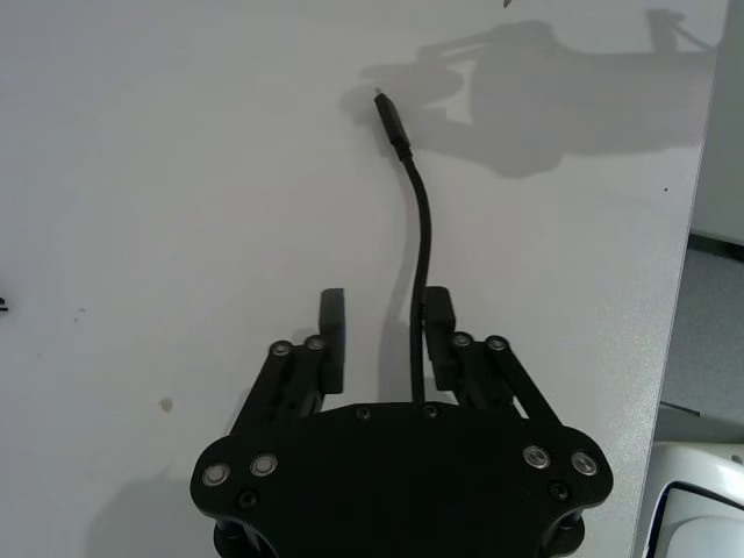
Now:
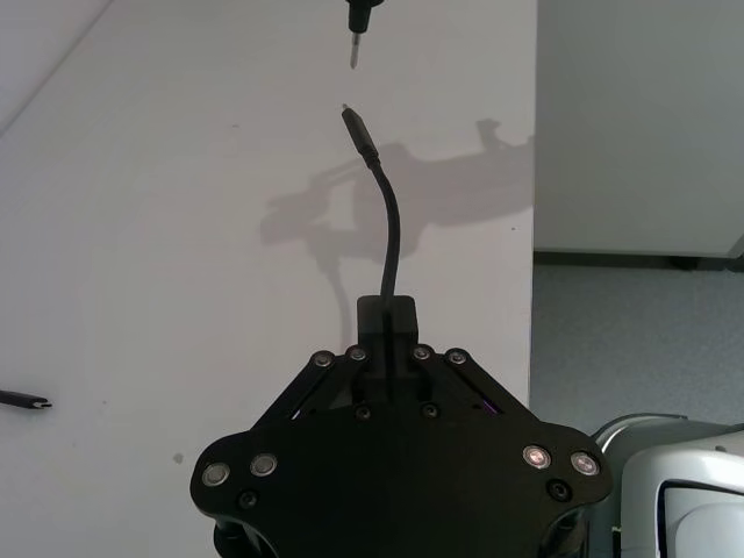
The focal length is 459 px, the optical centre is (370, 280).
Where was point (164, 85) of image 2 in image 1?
out of view
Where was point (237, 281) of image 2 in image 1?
[285, 179]
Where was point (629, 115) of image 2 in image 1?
out of view
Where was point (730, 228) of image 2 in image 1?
out of view
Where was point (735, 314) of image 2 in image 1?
out of view
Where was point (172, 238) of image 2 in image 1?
[209, 107]
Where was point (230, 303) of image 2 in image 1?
[272, 206]
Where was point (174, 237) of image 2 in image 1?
[212, 106]
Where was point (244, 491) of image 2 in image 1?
on the gripper
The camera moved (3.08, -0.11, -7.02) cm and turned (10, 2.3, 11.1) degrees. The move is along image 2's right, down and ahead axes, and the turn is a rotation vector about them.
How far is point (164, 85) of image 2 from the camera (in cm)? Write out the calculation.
Same point in image 1: out of view, so can't triangulate
Depth by eye ≈ 45.7 cm
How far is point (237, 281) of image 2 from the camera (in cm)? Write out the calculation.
Same point in image 1: (285, 179)
Lens distortion: small
Corrected for the turn = (285, 179) rotated by (-10, -2.3, -11.1) degrees = (258, 279)
Shift in x = 258 − 237 = 21 px
Pixels from centre = 258 − 370 = -112 px
Depth = (focal length × move right − pixels from centre × move ahead) / shift = (459 × 3.08 − (-112) × (-7.02)) / 21 = (1413.72 − 786.24) / 21 = 627.48 / 21 = 29.9 cm
